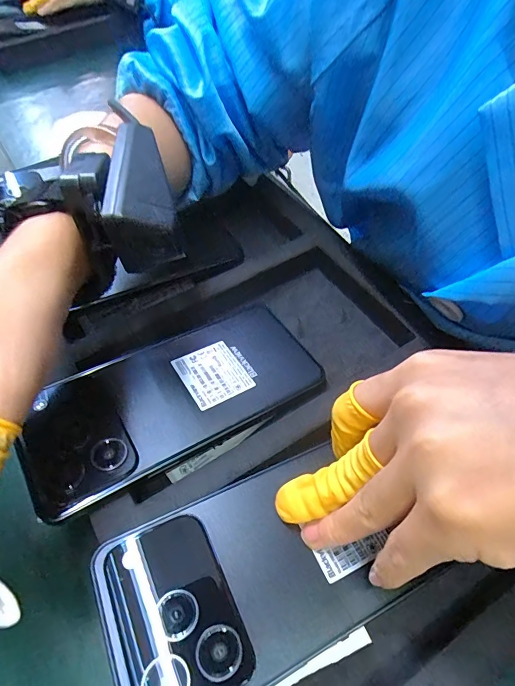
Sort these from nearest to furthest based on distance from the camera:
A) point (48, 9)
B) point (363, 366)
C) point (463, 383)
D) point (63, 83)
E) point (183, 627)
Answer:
point (463, 383) < point (183, 627) < point (363, 366) < point (63, 83) < point (48, 9)

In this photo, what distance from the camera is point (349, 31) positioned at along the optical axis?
0.205 meters

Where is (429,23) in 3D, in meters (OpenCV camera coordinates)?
(0.073, -0.134, 0.176)

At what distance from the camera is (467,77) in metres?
0.160

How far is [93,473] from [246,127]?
0.227 meters

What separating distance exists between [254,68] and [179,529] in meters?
0.248

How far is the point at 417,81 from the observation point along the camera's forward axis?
0.613 feet

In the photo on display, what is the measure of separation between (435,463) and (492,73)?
0.145 m

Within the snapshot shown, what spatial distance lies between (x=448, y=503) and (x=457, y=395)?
0.032 metres

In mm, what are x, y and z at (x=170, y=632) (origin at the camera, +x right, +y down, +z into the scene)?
(-33, 109, 144)

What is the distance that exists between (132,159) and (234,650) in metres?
0.207

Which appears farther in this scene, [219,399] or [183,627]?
[219,399]

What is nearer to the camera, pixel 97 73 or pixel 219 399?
pixel 219 399

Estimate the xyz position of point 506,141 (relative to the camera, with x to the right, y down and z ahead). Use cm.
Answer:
(9.0, -7.3, 14.7)

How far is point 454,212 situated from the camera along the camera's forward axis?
0.574ft

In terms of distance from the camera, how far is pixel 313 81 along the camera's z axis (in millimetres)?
223

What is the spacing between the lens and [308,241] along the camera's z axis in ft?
0.960

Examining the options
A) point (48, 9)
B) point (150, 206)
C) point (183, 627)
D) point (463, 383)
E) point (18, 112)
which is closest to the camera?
point (463, 383)

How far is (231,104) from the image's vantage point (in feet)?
0.830

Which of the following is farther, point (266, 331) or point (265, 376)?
point (266, 331)

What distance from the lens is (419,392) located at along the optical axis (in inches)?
4.83

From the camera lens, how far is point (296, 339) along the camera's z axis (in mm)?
263

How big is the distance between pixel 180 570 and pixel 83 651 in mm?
69
